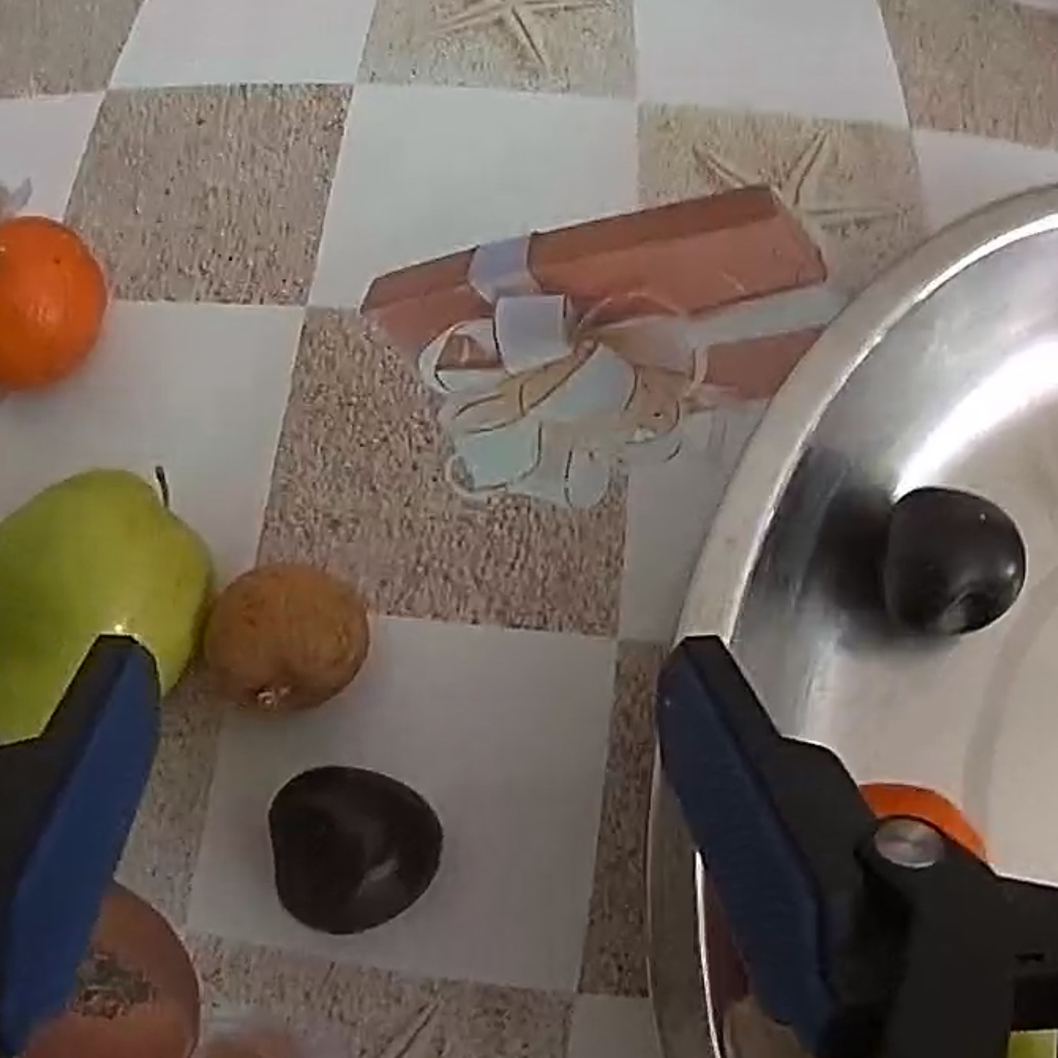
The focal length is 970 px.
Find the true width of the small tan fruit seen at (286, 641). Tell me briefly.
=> Around 1.0in across.
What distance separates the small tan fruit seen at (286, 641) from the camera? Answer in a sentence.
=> Its depth is about 5.6in.
